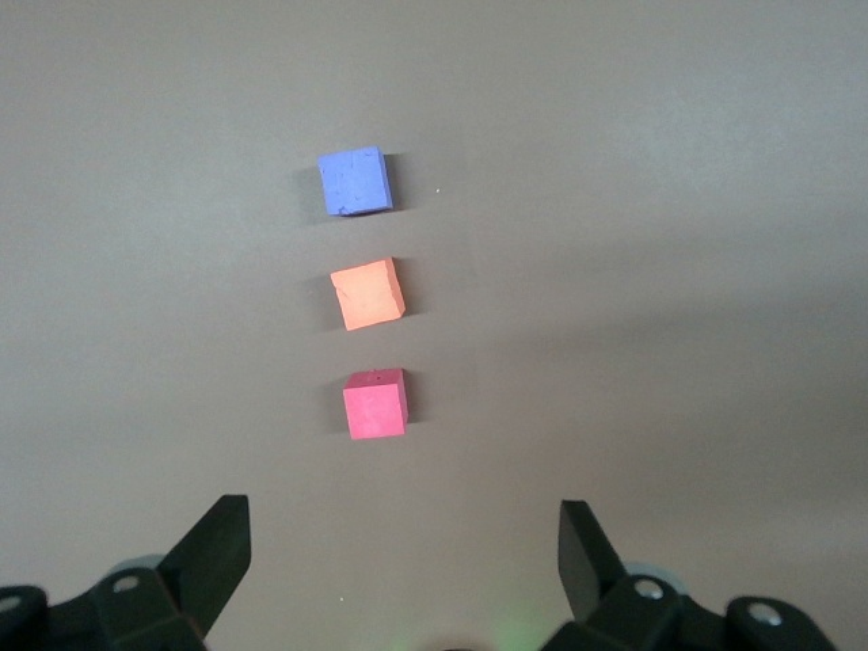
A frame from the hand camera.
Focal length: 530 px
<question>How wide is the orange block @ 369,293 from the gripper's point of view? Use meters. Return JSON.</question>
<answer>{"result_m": 0.065}</answer>
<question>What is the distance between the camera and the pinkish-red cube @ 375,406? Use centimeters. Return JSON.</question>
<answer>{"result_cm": 57.1}</answer>
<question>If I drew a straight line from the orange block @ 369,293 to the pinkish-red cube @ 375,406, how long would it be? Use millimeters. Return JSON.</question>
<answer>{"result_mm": 123}</answer>
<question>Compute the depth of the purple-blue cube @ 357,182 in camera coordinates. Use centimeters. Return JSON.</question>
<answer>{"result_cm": 52.3}</answer>
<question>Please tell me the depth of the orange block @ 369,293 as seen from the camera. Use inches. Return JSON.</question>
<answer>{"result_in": 21.3}</answer>
